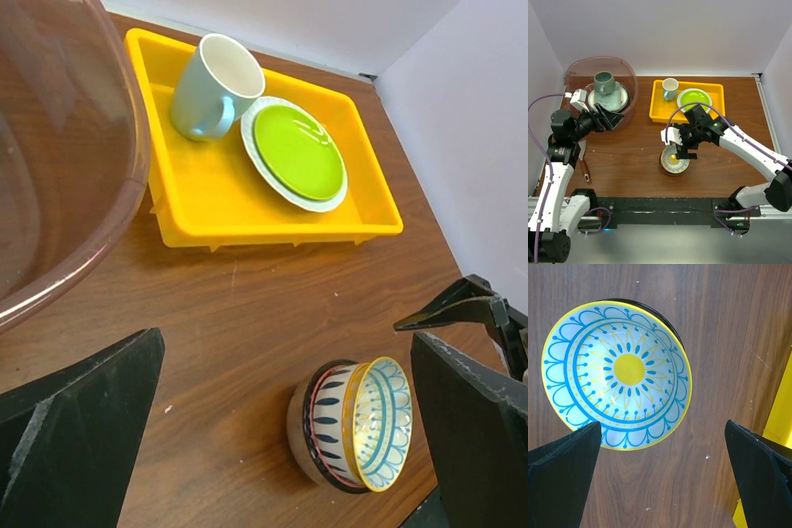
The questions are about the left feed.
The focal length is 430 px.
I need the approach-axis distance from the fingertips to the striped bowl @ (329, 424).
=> 7 centimeters.
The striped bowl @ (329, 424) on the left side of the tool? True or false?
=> False.
